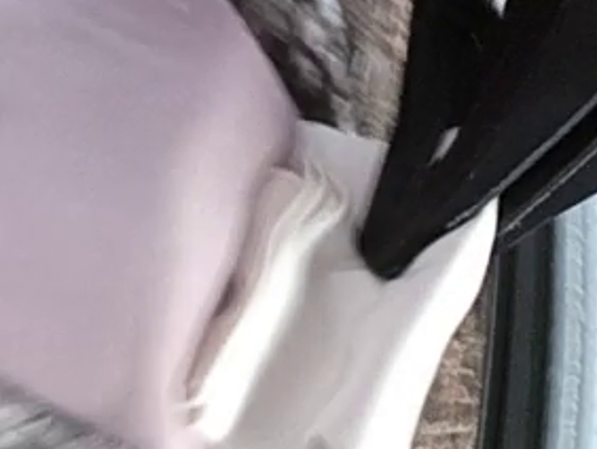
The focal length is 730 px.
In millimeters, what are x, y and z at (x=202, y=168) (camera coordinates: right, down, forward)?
(-20, -12, 151)

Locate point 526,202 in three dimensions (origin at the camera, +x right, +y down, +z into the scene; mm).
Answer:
(47, -4, 145)

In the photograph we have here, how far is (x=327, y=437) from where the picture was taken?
13.7cm

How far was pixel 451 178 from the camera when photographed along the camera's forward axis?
0.140 metres

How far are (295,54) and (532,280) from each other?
0.451ft

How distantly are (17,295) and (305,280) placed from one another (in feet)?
0.208

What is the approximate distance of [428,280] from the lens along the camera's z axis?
14.4 centimetres

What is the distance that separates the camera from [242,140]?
16.1cm

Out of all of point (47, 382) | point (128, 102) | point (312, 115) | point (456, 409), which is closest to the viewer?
point (47, 382)

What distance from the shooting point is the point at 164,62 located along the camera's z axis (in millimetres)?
150

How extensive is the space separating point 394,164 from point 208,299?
0.050 metres

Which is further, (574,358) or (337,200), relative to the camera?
(574,358)

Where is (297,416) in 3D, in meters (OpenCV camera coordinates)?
(0.000, 0.038, 0.143)

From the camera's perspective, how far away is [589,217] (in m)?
0.315

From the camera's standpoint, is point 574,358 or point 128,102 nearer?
point 128,102

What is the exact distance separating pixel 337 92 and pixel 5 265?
0.109 metres

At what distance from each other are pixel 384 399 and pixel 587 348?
18.5 cm

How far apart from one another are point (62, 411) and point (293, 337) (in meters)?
0.052

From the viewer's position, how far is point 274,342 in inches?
5.98

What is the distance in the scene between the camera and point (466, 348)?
22.4 centimetres

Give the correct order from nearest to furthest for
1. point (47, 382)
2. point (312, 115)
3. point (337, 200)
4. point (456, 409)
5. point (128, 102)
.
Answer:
point (47, 382)
point (128, 102)
point (337, 200)
point (312, 115)
point (456, 409)

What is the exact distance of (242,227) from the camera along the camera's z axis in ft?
0.515

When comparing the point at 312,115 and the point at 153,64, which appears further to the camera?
the point at 312,115
